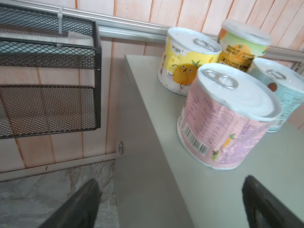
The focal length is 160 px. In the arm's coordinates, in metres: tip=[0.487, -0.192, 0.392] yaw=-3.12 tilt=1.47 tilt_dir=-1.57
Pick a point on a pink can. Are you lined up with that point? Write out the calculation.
Pink can: pixel (224, 117)
Spot straight below the gripper: (159, 212)
Gap right in the picture ≈ 0.036 m
Gap up in the picture ≈ 0.040 m
Picture right, in the arm's axes = (cos(yaw), sin(yaw)) = (cos(-3.12), sin(-3.12)) = (-1.000, -0.022)
Picture up, in the arm's axes = (-sin(yaw), cos(yaw)) = (0.022, -1.000)
Move = gap right × picture right + gap up × picture up = 0.036 × (-1.000, -0.022) + 0.040 × (0.022, -1.000) = (-0.035, -0.041) m
Target = tip + move = (0.487, -0.192) + (-0.035, -0.041) = (0.452, -0.233) m
Distance to move = √((-0.035)² + (-0.041)²) = 0.054 m
Lined up (within 0.02 m)? 0.054 ≥ 0.02, so no
